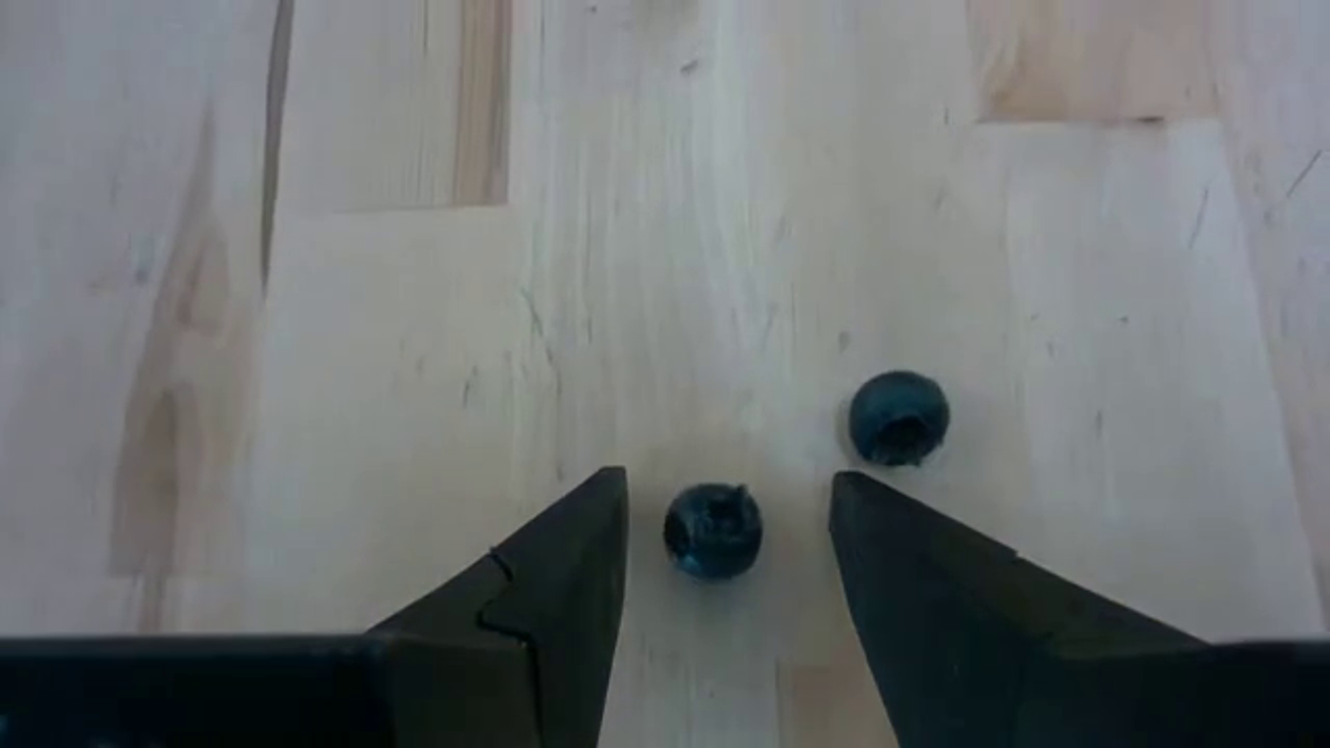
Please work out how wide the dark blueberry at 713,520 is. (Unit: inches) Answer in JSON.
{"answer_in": 0.6}
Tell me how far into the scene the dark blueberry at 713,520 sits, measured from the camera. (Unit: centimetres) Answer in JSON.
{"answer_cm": 10.2}
